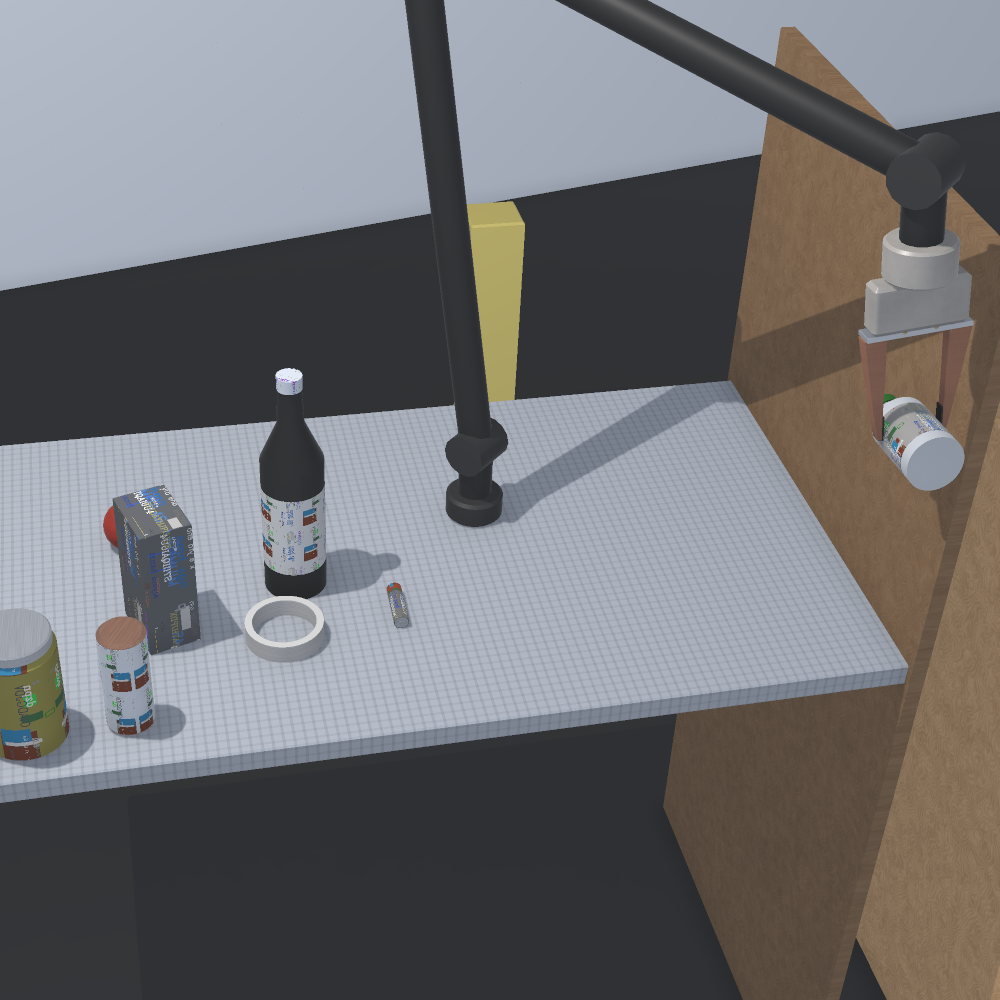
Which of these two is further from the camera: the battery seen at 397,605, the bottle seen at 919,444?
Between the battery seen at 397,605 and the bottle seen at 919,444, the more distant from the lens is the battery.
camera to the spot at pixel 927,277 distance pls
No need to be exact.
The camera sees the spot at pixel 927,277 at a depth of 1.6 meters.
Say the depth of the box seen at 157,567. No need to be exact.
From the viewpoint of this photo, the box seen at 157,567 is 1.9 meters away.
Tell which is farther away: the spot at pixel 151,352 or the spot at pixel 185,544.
In this photo, of the spot at pixel 151,352 and the spot at pixel 185,544, the more distant one is the spot at pixel 151,352.
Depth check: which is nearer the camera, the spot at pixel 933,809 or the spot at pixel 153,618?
Out of the spot at pixel 933,809 and the spot at pixel 153,618, closest to the camera is the spot at pixel 153,618.
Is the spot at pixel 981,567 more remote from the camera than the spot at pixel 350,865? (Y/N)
N
